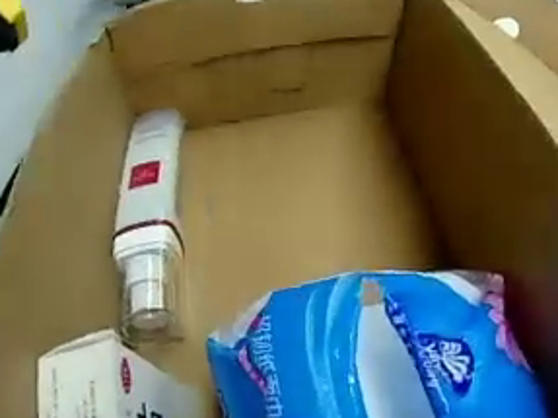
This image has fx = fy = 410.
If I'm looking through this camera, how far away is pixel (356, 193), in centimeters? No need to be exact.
20cm.
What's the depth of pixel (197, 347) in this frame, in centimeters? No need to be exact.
It's roughly 16cm from the lens.
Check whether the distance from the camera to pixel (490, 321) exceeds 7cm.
Yep
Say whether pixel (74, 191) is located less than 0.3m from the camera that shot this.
Yep
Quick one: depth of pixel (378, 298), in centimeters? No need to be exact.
I'd say 10cm.
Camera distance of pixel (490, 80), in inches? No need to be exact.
About 5in.
